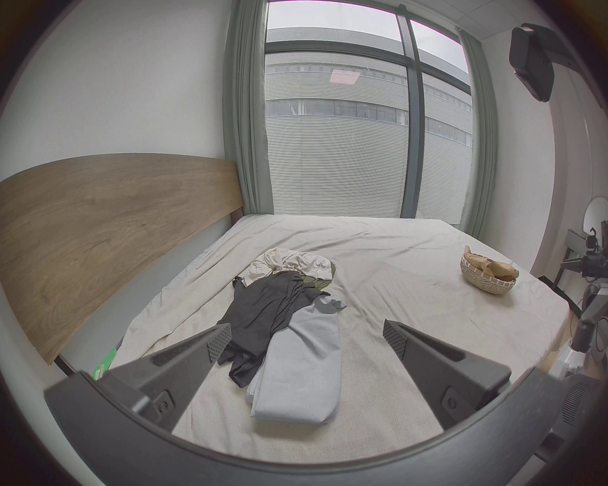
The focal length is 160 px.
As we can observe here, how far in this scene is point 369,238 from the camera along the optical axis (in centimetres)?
91.2

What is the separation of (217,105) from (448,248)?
1880 millimetres

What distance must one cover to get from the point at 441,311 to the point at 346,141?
56.39 inches

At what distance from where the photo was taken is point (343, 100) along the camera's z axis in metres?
1.145

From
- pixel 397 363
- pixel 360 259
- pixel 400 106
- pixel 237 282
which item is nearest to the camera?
pixel 397 363

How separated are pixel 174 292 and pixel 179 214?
35.3 centimetres

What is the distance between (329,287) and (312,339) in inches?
8.95

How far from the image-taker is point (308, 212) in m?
1.520

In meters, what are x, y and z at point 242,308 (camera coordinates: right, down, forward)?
(-0.156, 0.167, 0.386)

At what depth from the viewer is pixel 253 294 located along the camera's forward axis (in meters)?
0.434

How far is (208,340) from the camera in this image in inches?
2.64

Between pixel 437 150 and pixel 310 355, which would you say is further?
pixel 437 150

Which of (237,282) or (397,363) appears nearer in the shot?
(397,363)

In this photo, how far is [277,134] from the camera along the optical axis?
1268 mm

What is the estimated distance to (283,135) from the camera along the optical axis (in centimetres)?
127.4

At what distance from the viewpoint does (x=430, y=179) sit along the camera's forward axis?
1.292m

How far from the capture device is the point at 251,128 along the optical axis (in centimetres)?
108.1

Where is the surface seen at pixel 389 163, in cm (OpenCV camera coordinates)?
(80.8, -76.2, 135.8)

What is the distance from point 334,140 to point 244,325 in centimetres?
150.5

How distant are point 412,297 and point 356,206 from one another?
1.170 m

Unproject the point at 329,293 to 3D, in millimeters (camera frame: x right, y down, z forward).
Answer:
(76, 150, 475)

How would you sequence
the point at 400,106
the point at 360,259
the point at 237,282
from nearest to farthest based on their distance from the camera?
the point at 237,282 < the point at 360,259 < the point at 400,106

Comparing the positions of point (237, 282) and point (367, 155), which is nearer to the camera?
point (237, 282)
